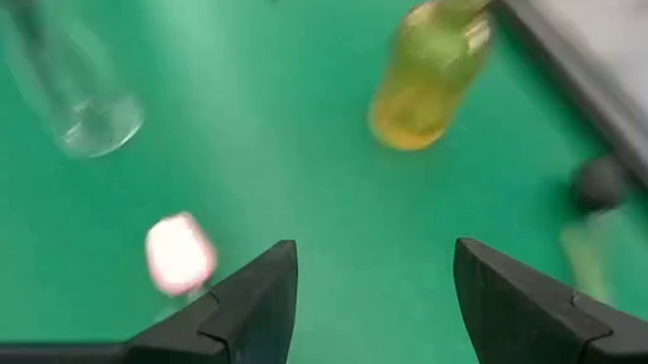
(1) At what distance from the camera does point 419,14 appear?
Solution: about 27.3 centimetres
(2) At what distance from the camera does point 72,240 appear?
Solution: about 27.6 centimetres
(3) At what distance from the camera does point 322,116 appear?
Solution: about 34.5 centimetres
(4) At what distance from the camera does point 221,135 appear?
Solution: about 32.7 centimetres
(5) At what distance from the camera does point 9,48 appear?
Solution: about 35.0 centimetres
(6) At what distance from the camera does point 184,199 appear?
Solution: about 29.8 centimetres
